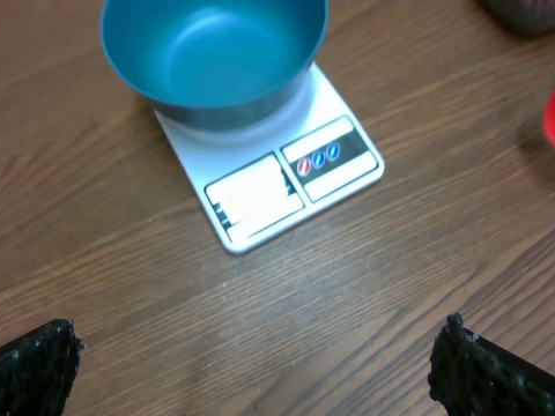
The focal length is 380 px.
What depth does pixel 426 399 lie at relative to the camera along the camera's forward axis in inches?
10.81

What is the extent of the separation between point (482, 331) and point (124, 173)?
327mm

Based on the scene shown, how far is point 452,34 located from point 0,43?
19.18 inches

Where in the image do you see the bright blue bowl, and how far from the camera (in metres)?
(214, 52), 0.334 metres

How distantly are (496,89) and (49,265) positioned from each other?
1.442 ft

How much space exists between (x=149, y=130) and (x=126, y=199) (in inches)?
2.87

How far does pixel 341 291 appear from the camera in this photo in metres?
0.302

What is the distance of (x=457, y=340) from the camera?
3.46 inches

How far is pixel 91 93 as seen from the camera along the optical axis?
0.374 m

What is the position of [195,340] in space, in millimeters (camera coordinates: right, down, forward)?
(-64, 104, 291)

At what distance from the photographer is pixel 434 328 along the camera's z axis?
0.291 meters

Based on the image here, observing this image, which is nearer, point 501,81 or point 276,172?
point 276,172

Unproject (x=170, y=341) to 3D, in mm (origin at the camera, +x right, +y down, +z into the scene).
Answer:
(-84, 105, 291)

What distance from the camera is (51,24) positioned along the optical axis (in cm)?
40.8

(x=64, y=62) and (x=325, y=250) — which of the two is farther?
(x=64, y=62)

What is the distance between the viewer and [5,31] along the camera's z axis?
1.335 feet

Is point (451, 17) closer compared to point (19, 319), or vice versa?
point (19, 319)

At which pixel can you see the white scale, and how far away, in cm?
[272,191], 31.3 cm

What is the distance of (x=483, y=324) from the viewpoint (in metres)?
0.292
